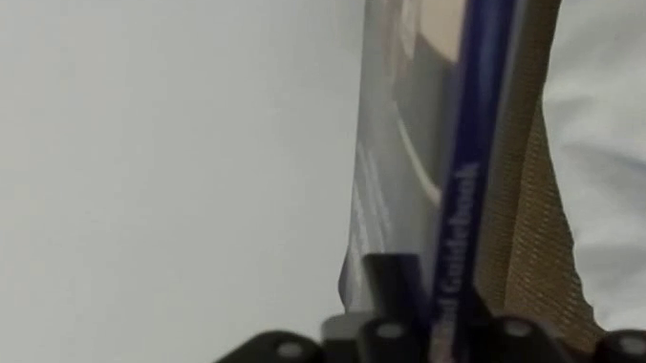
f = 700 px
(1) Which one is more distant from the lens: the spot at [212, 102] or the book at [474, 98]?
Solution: The spot at [212, 102]
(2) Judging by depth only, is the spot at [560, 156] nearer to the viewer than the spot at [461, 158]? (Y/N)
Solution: N
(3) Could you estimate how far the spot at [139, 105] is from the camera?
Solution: About 0.358 metres
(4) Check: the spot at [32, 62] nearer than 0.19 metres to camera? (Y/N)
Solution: N
